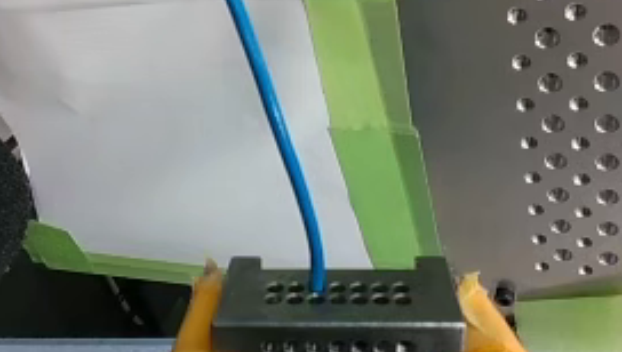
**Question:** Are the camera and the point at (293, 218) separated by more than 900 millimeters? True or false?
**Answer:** false

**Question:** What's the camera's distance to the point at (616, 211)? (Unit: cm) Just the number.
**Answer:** 29.9

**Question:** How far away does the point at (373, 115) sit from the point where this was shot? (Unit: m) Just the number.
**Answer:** 0.311

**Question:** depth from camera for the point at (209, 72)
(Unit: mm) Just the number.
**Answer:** 336

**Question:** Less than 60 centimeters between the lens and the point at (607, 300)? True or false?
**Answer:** true

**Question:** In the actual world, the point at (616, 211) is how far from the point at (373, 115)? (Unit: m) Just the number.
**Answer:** 0.114

